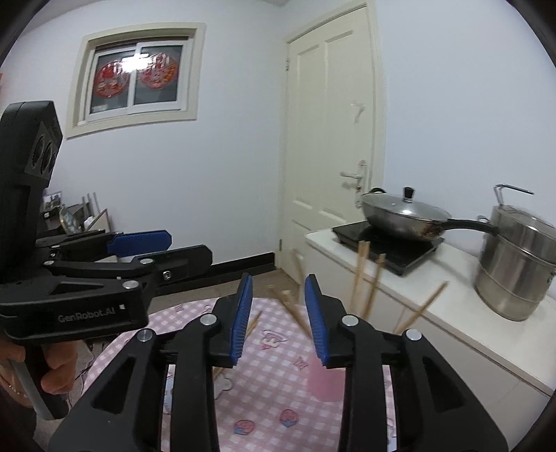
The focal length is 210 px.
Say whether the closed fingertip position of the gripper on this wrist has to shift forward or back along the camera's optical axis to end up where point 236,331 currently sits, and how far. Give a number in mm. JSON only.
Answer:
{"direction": "back", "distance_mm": 55}

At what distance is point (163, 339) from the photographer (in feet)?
0.210

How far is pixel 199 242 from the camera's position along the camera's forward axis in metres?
1.615

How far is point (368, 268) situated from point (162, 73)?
1.765 meters

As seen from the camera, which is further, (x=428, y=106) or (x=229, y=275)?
(x=229, y=275)

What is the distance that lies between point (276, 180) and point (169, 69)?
50.80 inches

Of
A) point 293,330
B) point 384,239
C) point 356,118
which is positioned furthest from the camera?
point 356,118

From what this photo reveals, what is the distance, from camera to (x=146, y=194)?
131.0 cm

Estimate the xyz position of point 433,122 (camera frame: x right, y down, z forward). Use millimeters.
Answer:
(629, -419, 614)

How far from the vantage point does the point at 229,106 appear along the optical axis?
1382mm

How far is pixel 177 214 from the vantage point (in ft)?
4.810

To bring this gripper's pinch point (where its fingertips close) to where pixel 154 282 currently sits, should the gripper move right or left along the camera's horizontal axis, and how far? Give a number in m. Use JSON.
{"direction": "left", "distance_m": 0.060}

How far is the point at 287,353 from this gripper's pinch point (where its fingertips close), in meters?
0.288

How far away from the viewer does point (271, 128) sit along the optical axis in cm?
158.0

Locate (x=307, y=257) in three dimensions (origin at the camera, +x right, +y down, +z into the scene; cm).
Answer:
(10.1, 10.1, 70.4)

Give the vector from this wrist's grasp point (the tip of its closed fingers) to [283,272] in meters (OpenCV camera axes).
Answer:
(0.059, 0.365, 1.758)

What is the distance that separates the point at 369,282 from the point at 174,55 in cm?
186.4

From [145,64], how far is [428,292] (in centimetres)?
201.5

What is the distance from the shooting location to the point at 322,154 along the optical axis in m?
1.249

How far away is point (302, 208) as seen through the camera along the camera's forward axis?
1519 millimetres

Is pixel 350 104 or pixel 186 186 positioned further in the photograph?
pixel 186 186

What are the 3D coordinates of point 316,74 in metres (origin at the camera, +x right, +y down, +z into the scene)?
(0.257, -0.995, 1.129)

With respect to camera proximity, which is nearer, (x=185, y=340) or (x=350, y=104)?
(x=185, y=340)

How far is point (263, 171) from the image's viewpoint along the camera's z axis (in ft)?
5.497

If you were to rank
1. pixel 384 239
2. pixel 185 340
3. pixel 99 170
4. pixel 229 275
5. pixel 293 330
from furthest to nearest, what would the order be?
pixel 229 275, pixel 99 170, pixel 384 239, pixel 293 330, pixel 185 340

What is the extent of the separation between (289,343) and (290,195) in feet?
4.439

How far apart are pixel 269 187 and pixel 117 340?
5.151 feet
